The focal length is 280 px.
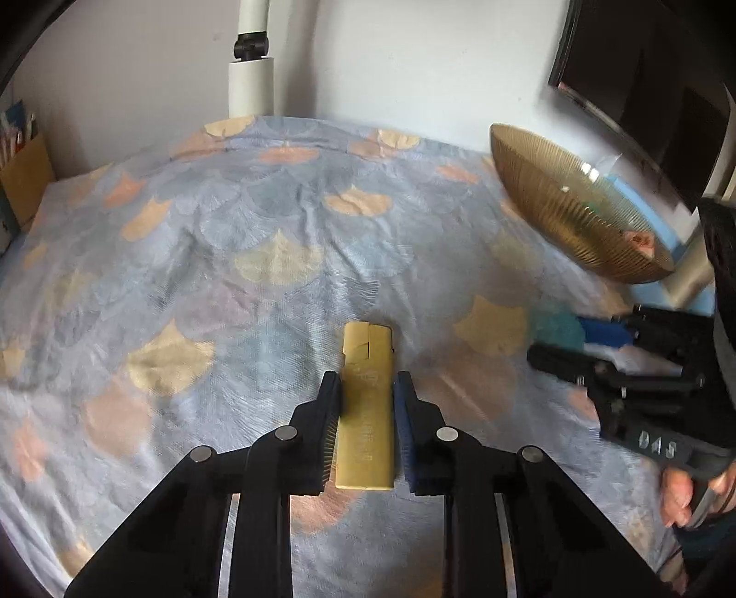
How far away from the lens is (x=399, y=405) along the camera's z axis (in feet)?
0.34

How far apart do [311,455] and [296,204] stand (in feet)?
0.60

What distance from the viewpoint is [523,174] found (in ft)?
0.61

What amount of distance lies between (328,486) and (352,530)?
0.072 ft

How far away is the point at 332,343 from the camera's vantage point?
142mm

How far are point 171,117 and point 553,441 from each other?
48.8cm

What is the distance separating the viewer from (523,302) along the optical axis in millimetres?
179

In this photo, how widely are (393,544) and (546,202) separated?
0.792 feet

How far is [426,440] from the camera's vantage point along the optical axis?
0.251ft

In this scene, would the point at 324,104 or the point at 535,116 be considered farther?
the point at 535,116

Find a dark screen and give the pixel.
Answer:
(644, 83)

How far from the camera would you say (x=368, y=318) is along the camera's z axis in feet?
0.51

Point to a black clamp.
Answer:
(251, 46)

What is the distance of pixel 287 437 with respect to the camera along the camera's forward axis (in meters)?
0.08

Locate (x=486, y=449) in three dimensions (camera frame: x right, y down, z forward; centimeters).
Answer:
(3.5, 4.1, 6.9)

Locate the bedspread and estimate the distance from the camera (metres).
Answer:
[276, 221], 0.191 metres

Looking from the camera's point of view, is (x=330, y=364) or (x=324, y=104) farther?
(x=324, y=104)

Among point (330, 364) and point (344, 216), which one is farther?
point (344, 216)

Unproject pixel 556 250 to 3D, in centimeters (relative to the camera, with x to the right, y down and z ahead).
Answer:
(19.2, -5.7, 23.2)

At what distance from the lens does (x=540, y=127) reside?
337 millimetres
